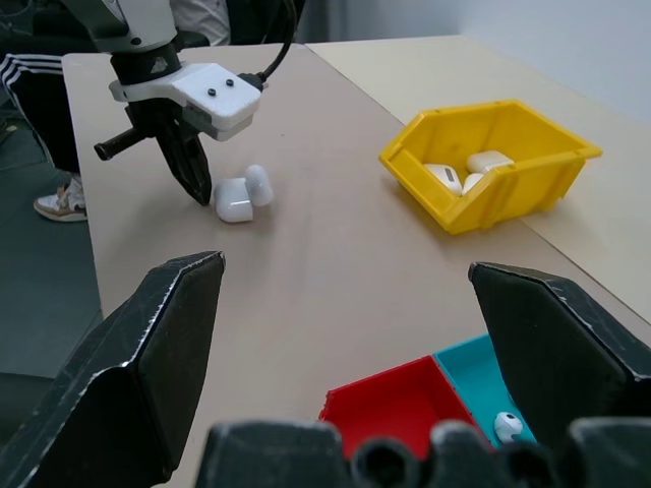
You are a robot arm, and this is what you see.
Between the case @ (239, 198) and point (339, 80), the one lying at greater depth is point (339, 80).
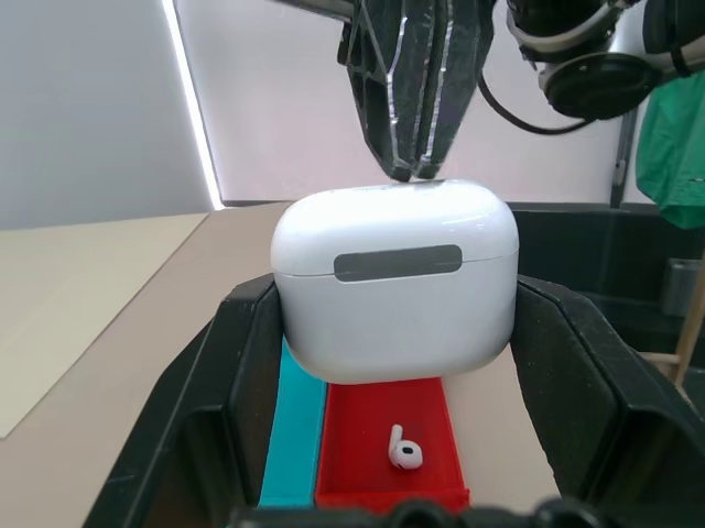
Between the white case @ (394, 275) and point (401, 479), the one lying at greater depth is point (401, 479).
